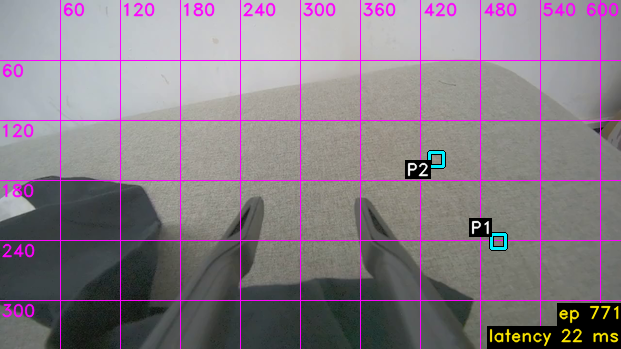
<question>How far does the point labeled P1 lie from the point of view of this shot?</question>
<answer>15.3 cm</answer>
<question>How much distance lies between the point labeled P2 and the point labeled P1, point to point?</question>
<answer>7.8 cm</answer>
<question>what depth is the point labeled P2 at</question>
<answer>20.6 cm</answer>
